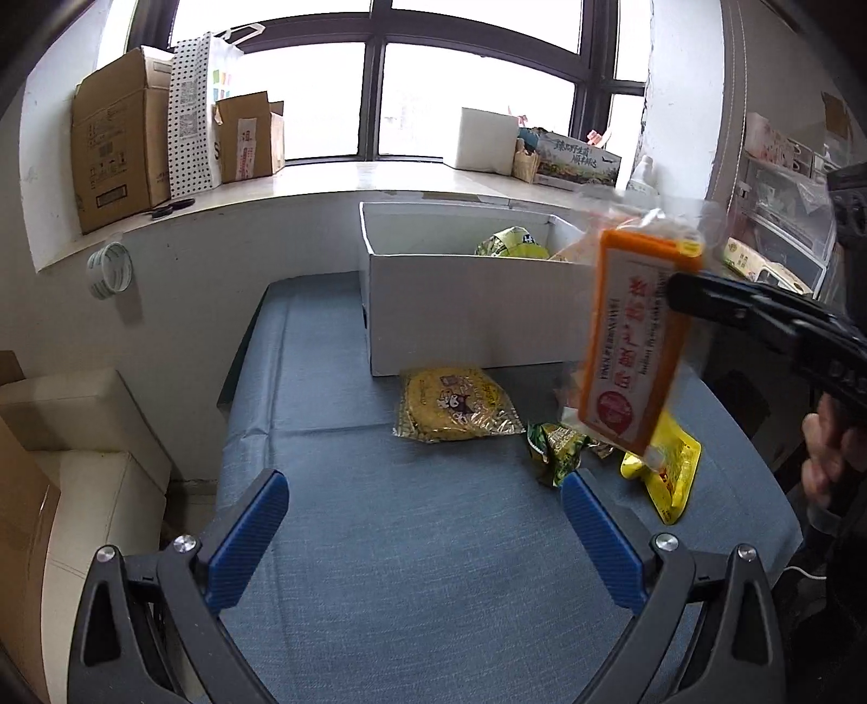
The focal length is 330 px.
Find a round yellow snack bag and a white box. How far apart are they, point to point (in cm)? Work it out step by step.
Round yellow snack bag: pixel (447, 402), depth ≈ 26.6 cm
White box: pixel (440, 304), depth ≈ 27.0 cm
Offset across the image ≈ 8.0 cm
Depth offset = 27.0 - 26.6 = 0.4 cm
Distance = √(offset across the image² + depth offset²) = √(8.0² + 0.4²) = 8.0 cm
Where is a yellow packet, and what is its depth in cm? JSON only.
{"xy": [678, 450], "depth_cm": 25.4}
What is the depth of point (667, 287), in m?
0.120
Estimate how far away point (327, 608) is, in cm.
15.4
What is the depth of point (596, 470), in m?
0.245
